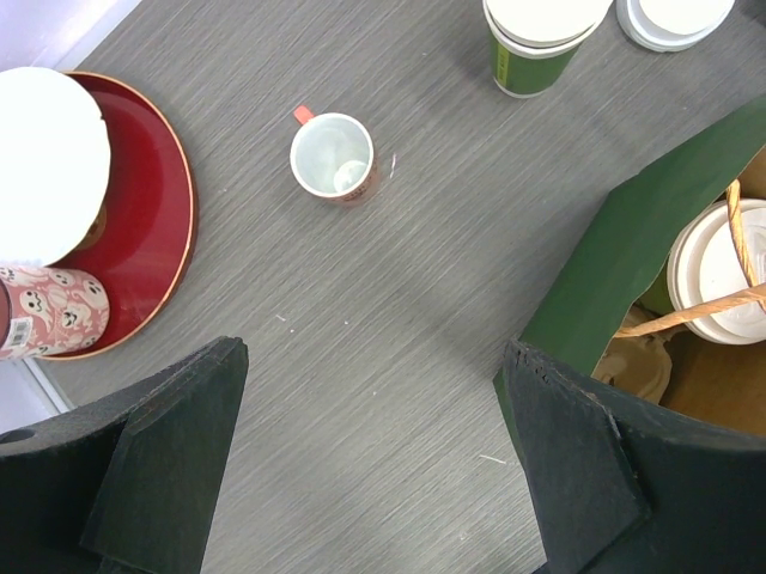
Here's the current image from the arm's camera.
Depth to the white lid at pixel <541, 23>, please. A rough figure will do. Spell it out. thirty-two centimetres
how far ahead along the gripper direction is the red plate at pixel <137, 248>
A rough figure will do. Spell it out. twenty-seven centimetres
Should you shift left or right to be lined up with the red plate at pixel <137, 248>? left
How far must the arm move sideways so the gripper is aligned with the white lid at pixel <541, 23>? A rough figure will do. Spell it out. right eleven centimetres
